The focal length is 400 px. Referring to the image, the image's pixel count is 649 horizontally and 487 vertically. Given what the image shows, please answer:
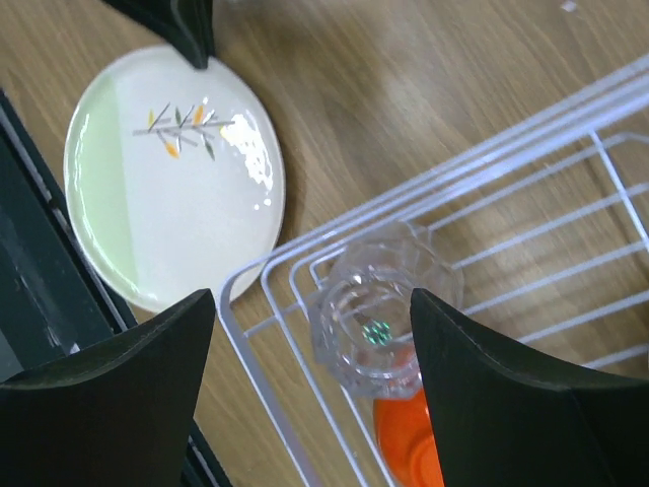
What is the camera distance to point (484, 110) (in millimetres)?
261

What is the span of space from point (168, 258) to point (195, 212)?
1.79 inches

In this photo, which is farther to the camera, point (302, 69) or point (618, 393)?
point (302, 69)

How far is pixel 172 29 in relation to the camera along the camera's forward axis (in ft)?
0.843

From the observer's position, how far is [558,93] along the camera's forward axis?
248 mm

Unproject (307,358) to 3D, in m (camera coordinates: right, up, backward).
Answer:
(-0.016, -0.090, -0.319)

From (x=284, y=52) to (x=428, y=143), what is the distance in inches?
4.97

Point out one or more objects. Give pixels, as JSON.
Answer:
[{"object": "clear glass", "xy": [377, 323]}]

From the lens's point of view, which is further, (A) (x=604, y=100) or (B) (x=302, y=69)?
(B) (x=302, y=69)

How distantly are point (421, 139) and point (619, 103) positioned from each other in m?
0.119

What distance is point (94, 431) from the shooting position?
0.240 feet

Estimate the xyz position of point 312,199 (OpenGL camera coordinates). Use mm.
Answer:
(-11, 35, -301)

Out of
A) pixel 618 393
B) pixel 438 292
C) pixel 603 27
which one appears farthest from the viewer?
pixel 603 27

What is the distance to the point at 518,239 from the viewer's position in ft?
0.864

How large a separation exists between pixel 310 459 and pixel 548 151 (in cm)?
29.4

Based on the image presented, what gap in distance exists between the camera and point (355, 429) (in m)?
0.315

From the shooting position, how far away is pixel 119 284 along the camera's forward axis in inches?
13.28

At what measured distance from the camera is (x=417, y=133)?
275 mm
